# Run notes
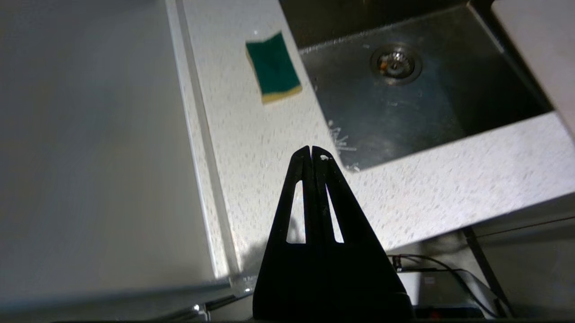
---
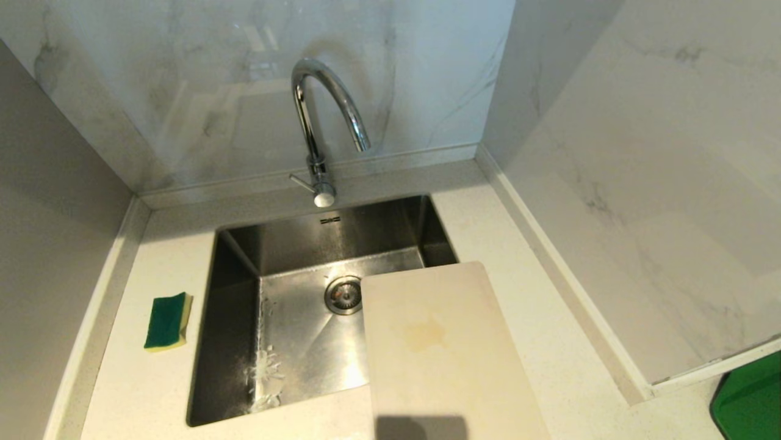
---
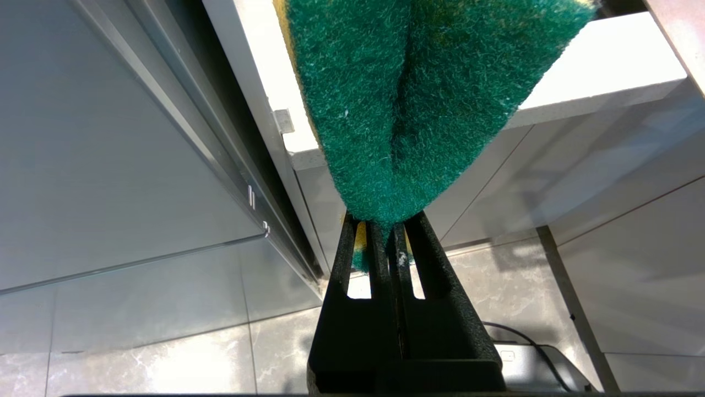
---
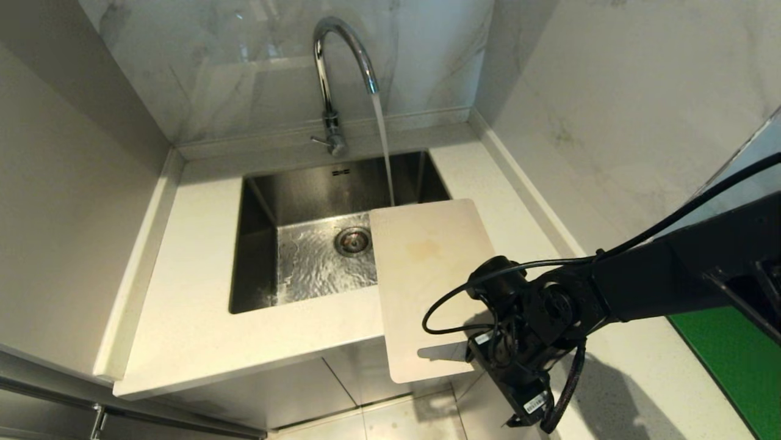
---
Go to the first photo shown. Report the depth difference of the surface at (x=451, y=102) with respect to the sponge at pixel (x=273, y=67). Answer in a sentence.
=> The surface at (x=451, y=102) sits 23.8 cm further back.
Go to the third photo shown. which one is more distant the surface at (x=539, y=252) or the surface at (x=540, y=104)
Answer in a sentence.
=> The surface at (x=539, y=252) is more distant.
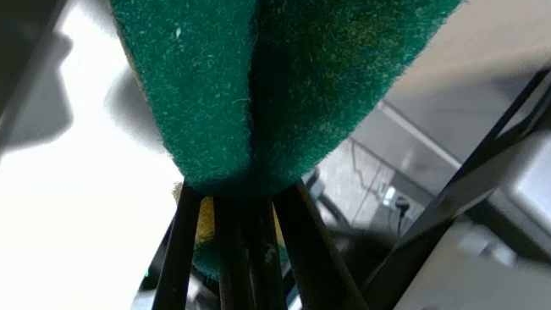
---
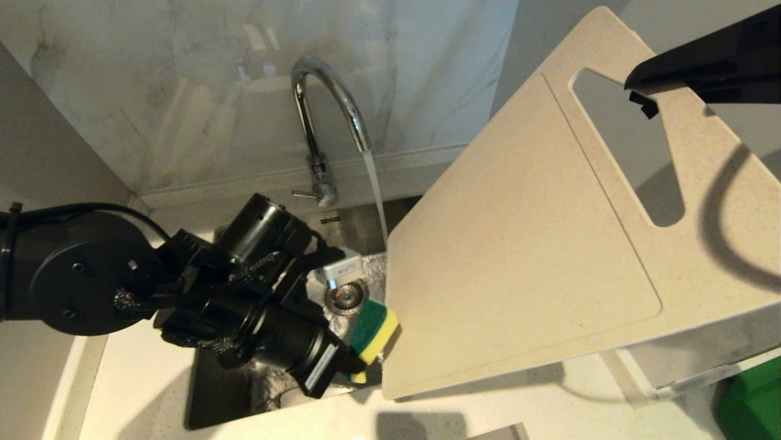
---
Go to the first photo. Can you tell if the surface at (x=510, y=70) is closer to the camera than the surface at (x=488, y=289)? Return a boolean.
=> True
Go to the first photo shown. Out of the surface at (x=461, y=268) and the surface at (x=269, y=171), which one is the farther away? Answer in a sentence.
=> The surface at (x=461, y=268) is deeper.
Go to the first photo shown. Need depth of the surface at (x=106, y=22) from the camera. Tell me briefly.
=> Depth: 44.8 cm.
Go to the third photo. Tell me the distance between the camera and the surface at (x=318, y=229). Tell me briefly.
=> Somewhere near 60.0 cm.
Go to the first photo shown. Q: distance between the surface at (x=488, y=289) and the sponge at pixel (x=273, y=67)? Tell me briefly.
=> Around 101.8 cm.
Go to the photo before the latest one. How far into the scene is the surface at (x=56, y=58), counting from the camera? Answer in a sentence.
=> That's 24.1 cm.
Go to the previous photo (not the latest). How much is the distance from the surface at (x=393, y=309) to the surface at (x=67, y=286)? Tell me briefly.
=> approx 22.8 cm
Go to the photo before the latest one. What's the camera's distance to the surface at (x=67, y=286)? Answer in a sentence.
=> The surface at (x=67, y=286) sits about 26.7 cm away.
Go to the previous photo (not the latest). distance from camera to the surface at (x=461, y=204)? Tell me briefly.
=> Looks like 40.7 cm.
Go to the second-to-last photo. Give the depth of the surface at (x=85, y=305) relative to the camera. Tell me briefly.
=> Somewhere near 27.5 cm.
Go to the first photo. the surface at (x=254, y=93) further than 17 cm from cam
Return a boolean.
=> True
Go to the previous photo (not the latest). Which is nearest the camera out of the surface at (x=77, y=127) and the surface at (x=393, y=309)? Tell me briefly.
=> The surface at (x=77, y=127), it seems.
